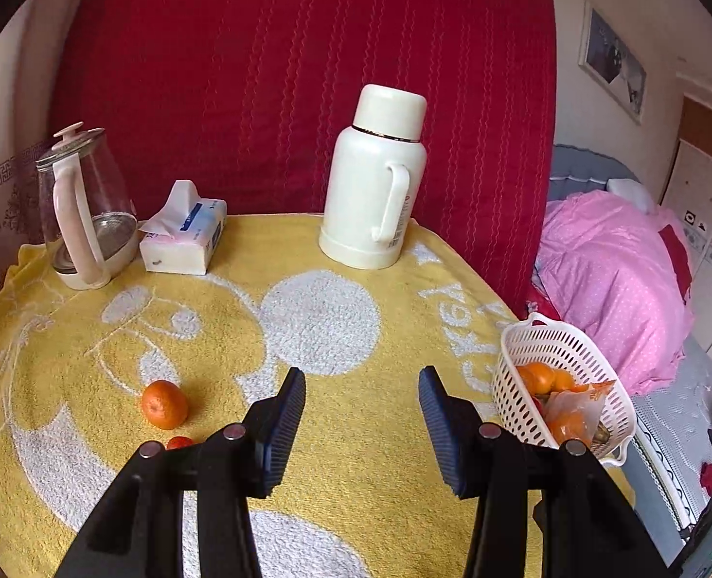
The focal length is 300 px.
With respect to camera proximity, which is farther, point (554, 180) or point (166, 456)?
point (554, 180)

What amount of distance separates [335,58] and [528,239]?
0.931m

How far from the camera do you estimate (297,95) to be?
0.644 meters

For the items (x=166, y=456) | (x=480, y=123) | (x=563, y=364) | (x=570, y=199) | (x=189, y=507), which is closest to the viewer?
(x=166, y=456)

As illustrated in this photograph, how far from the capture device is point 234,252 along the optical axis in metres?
0.392

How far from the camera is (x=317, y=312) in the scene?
0.327 meters

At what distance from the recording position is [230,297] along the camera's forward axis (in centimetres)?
32.0

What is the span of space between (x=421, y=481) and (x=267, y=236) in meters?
0.376

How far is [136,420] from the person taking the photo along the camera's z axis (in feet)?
0.611

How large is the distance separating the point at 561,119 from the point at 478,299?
1.405m

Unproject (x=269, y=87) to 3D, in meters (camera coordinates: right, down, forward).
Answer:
(-0.222, -0.514, 0.613)

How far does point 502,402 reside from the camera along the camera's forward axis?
239 mm

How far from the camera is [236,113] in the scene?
2.020 feet

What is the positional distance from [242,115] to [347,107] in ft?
0.894

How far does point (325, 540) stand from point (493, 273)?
104.8cm

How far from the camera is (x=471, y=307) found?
1.270 feet

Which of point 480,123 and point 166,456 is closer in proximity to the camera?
point 166,456

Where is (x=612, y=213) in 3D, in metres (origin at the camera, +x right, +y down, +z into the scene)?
(1.218, -0.375, 1.002)

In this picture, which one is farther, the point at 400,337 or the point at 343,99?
the point at 343,99

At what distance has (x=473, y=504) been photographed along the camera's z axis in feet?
0.604

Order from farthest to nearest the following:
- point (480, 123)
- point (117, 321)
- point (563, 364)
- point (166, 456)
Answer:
1. point (480, 123)
2. point (563, 364)
3. point (117, 321)
4. point (166, 456)

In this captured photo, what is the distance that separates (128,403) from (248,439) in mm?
222

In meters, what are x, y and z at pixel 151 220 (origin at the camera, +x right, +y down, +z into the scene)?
(-0.268, -0.091, 0.319)
